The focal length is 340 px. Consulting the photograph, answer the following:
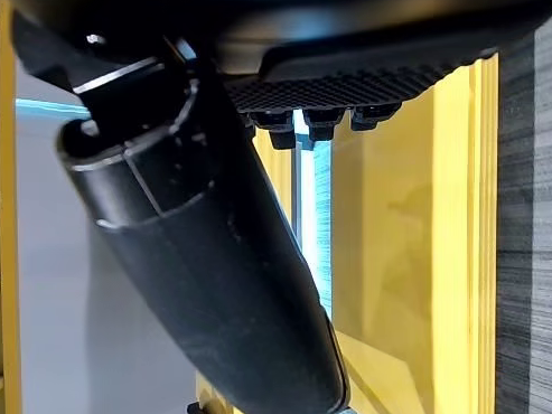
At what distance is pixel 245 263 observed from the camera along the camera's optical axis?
64 mm

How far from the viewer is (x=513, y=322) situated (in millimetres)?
643

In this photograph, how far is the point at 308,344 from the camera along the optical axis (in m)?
0.078

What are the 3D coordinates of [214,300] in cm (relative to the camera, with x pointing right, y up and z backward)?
(-1.2, -1.8, -6.5)

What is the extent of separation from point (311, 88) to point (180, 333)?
0.058 m

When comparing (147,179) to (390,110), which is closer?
(147,179)

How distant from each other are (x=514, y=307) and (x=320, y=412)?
2.423ft

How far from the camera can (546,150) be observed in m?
0.608

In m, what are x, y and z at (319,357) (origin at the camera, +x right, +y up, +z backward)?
(0.011, -0.037, -0.081)

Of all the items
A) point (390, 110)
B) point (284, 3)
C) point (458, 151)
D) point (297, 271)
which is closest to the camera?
point (284, 3)

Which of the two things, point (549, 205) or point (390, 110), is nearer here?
point (390, 110)

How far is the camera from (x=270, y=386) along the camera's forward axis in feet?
0.250

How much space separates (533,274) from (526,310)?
72mm

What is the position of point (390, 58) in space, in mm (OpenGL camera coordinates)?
(21, 27, -62)

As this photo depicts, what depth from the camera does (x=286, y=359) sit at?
75 mm

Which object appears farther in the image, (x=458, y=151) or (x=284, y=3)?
(x=458, y=151)

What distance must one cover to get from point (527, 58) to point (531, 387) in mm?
630

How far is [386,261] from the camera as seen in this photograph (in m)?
0.687

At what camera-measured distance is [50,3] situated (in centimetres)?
5.0

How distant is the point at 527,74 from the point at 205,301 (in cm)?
81.4

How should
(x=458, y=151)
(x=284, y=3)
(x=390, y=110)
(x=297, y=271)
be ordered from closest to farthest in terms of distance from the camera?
(x=284, y=3) < (x=297, y=271) < (x=390, y=110) < (x=458, y=151)

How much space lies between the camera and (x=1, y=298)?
0.553 m
